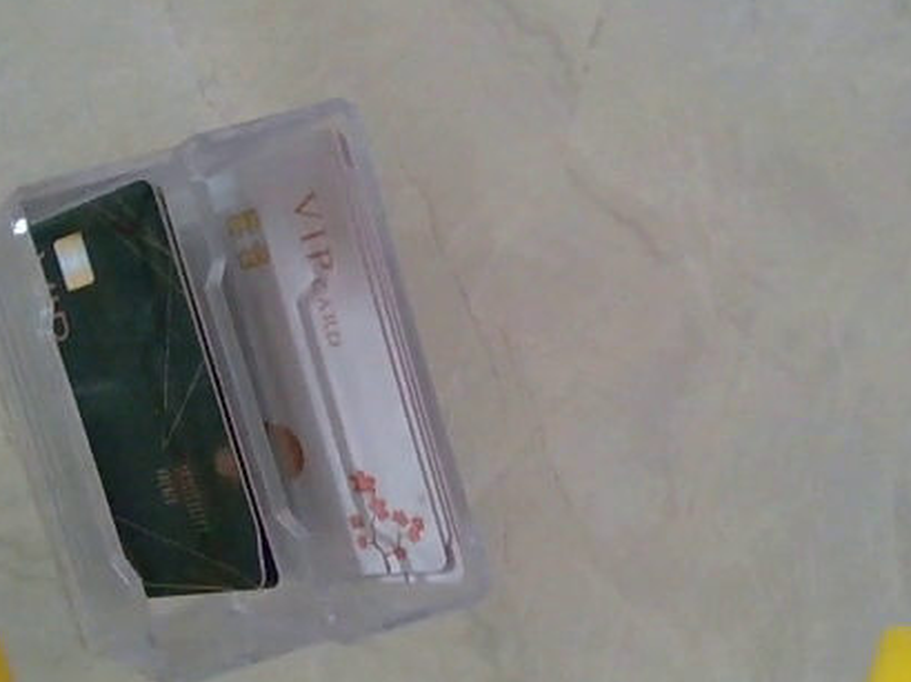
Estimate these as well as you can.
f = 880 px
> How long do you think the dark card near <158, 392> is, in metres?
0.087
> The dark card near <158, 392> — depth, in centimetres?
18.4
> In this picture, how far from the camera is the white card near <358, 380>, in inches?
7.0
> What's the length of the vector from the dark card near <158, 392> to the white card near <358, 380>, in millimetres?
44
